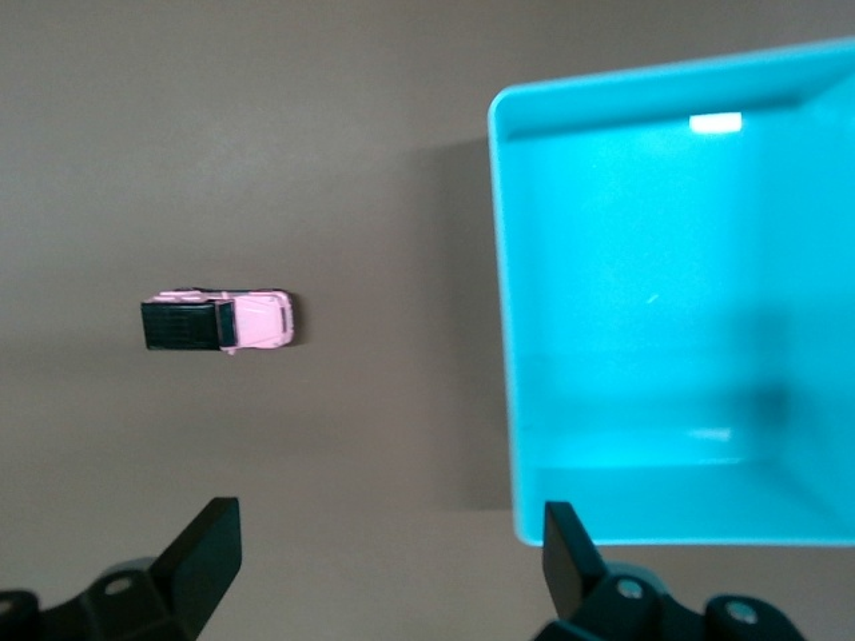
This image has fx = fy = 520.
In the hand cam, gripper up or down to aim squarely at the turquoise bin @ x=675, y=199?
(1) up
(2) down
1
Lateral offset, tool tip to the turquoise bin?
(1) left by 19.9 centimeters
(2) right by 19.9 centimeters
2
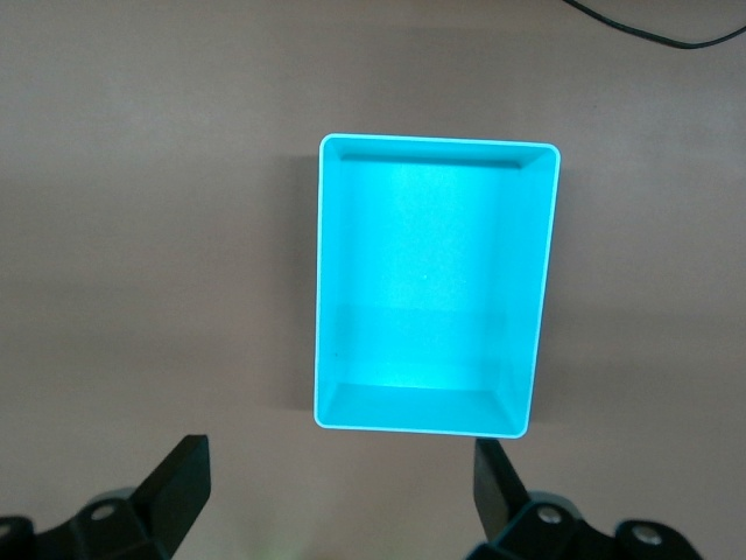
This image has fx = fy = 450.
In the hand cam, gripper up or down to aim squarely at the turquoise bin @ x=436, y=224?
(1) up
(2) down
1
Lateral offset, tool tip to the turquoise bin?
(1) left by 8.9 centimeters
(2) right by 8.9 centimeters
2
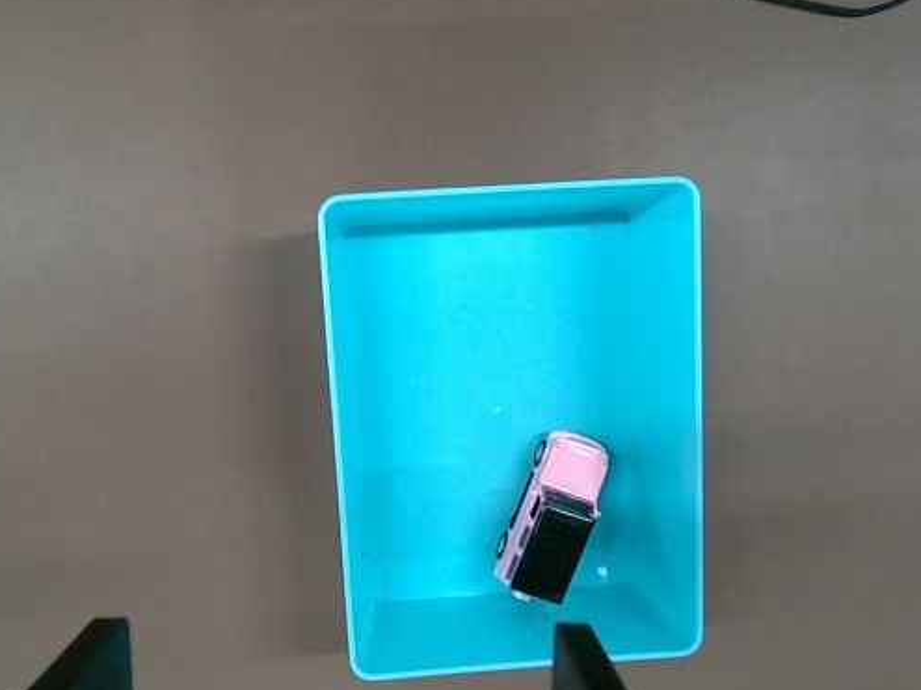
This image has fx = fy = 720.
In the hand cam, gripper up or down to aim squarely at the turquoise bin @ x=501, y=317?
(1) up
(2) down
1
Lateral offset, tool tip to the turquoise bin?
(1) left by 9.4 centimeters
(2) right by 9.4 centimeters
2
